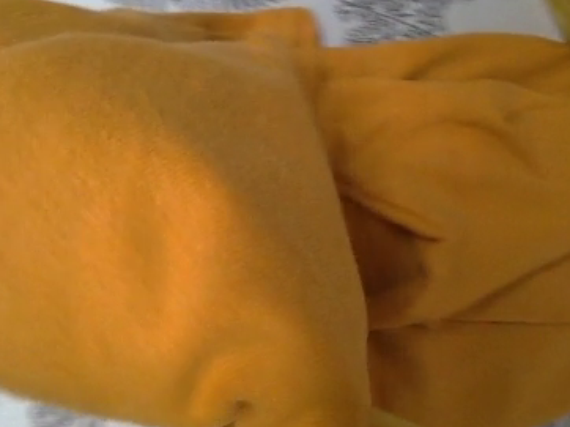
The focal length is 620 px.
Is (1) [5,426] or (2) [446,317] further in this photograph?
(2) [446,317]

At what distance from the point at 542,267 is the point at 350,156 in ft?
0.31

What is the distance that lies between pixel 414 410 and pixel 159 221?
189 mm

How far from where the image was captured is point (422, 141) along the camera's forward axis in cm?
22.3

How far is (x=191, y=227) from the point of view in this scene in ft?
0.23

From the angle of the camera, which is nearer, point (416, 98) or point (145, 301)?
point (145, 301)

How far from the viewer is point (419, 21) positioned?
23.7 cm

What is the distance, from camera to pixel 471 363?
238 millimetres

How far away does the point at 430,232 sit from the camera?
22.1 centimetres

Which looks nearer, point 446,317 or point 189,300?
point 189,300

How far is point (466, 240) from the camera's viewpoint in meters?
0.23

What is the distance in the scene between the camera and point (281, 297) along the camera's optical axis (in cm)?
7.0

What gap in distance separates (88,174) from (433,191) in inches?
6.79

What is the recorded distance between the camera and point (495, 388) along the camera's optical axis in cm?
24.1

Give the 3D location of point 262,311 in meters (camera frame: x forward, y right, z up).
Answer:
(0.069, -0.002, -0.011)

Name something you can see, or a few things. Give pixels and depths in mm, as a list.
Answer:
- mustard shirt [114, 188]: 68 mm

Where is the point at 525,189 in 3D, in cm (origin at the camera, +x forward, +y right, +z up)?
(23.7, 9.4, 0.9)

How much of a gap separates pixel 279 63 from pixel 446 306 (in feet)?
0.35
